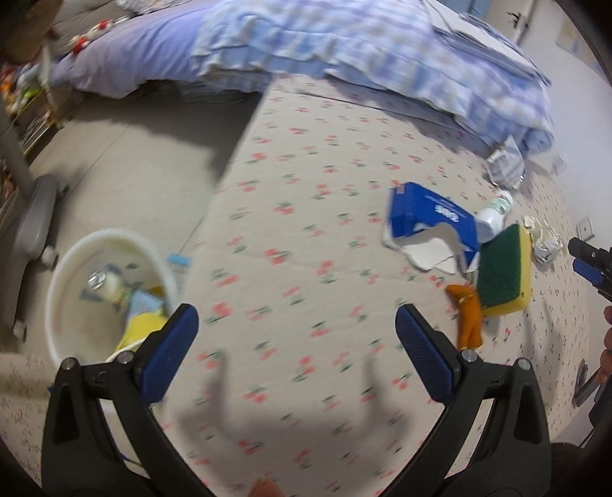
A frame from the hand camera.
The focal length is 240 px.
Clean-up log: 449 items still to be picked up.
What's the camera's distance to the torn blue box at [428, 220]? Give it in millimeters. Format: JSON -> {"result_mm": 192}
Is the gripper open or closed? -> The gripper is open, with its two jaws apart.
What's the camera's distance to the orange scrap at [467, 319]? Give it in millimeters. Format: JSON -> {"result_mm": 161}
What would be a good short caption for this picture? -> Tidying up in a bedroom
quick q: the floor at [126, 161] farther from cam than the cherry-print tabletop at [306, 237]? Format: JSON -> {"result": true}
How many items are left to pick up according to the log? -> The log says 449 items are still to be picked up.
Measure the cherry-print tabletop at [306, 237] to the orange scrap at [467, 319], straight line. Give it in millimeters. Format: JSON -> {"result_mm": 166}
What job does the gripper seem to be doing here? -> Clearing rubbish into a bucket
